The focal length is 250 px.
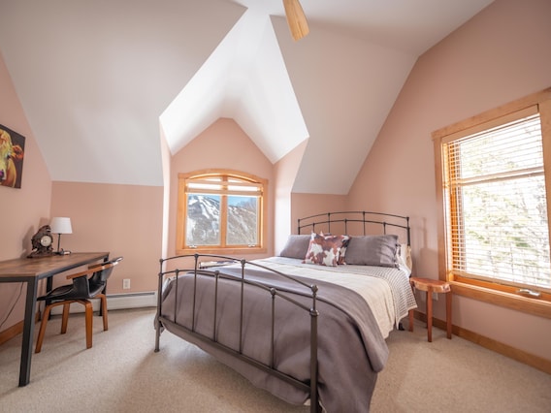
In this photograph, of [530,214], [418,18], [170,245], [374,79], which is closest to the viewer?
[530,214]

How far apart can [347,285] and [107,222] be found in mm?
2995

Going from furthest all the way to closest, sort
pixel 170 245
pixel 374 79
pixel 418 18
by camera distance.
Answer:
pixel 170 245 → pixel 374 79 → pixel 418 18

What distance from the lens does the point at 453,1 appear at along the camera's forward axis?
2.19m

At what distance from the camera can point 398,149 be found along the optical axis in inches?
127

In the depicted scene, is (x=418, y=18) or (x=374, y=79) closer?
(x=418, y=18)

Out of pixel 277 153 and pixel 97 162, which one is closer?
pixel 97 162

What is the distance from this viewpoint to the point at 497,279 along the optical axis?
2217 millimetres

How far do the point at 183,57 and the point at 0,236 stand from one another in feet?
7.56

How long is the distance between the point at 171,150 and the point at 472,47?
12.3 ft

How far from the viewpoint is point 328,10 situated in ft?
7.42

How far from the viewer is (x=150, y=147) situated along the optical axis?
10.0 ft

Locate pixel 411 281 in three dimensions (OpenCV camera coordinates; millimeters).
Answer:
(1441, 794, 2663)

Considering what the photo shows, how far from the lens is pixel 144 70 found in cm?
251

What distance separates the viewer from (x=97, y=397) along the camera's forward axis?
161cm

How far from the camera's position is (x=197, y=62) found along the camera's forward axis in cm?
251

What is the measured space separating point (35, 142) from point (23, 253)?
3.84 ft

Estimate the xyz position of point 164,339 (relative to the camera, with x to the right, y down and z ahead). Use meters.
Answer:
(-1.03, 1.25, 2.39)

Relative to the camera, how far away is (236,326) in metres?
1.69

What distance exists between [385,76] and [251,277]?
110 inches

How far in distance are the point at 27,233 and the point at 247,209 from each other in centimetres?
268

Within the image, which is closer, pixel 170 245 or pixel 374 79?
pixel 374 79

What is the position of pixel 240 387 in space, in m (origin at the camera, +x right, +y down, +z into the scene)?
(-0.24, 1.21, 1.71)
